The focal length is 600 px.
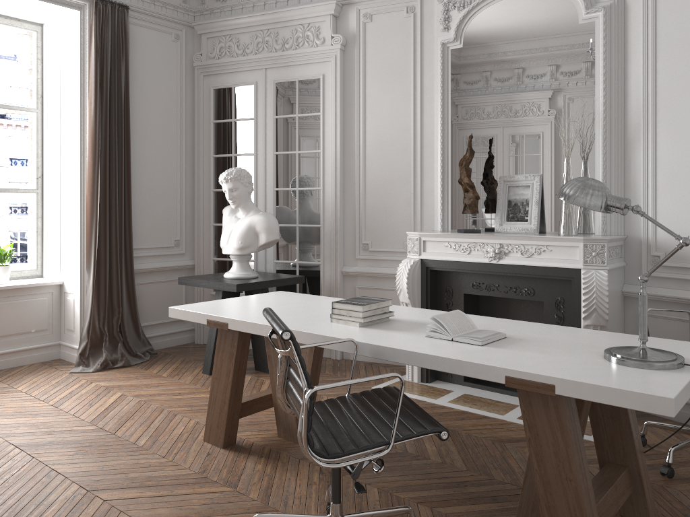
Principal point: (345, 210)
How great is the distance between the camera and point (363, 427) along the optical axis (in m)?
2.14

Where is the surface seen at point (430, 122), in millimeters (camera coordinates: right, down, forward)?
(715, -733, 4954)

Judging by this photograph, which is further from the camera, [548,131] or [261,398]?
[548,131]

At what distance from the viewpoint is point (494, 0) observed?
4545mm

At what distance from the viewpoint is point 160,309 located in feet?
18.5

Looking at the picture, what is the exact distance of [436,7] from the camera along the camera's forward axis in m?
4.90

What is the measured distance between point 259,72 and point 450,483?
3.97 m

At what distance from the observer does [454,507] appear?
103 inches

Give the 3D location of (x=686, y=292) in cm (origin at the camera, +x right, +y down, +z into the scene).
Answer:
(209, 50, 364)

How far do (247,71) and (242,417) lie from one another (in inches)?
132

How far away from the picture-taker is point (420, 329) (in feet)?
9.20

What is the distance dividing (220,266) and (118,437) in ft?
8.05

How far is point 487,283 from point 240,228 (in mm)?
1999

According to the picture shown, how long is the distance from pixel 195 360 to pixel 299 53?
287 centimetres

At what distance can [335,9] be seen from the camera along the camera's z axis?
5202mm

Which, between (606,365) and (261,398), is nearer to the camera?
(606,365)

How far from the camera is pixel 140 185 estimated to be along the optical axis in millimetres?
5493

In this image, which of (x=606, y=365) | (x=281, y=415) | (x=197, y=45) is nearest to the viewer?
(x=606, y=365)

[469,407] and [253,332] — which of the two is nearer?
[253,332]

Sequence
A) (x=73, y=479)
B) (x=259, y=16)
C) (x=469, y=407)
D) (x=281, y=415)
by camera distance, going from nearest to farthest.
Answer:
(x=73, y=479) < (x=281, y=415) < (x=469, y=407) < (x=259, y=16)

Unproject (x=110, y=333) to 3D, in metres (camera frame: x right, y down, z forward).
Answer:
(-2.00, 1.06, 5.09)

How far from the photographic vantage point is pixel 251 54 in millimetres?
5597

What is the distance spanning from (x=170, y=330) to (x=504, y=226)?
10.9ft
